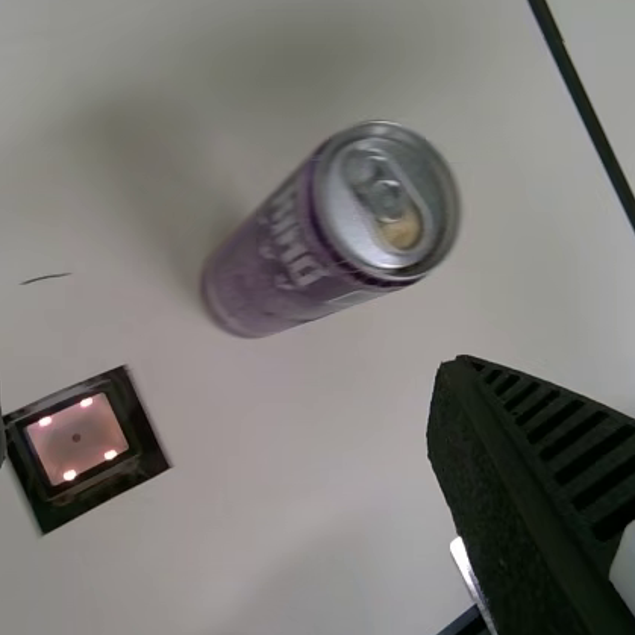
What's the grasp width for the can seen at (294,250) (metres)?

0.056

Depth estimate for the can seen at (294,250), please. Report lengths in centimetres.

21.6

